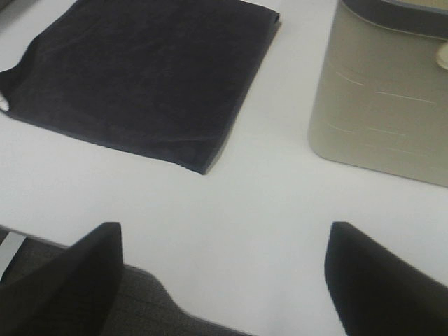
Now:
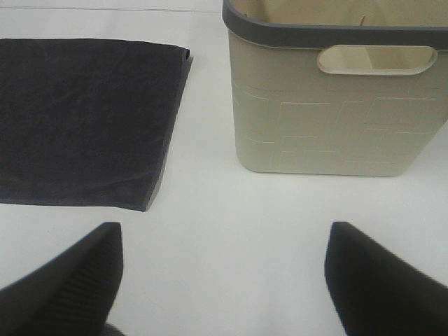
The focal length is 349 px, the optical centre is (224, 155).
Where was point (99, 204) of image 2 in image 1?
[163, 158]
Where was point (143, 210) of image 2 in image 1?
[203, 173]
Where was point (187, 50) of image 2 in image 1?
[278, 14]
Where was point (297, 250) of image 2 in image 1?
hidden
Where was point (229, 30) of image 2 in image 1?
[341, 2]
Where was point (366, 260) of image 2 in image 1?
on the gripper
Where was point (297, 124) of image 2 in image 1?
[389, 119]
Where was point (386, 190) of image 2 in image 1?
out of view
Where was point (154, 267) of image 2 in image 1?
[204, 232]
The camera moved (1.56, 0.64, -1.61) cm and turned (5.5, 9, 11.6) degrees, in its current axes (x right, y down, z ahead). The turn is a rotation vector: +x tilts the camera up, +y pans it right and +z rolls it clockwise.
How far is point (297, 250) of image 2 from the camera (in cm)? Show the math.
Match in image 1: hidden, so can't triangulate
Depth ~ 37.2 cm
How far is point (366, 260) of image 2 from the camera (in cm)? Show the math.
Match in image 1: it moves with the camera, so can't triangulate
Depth ~ 9.2 cm
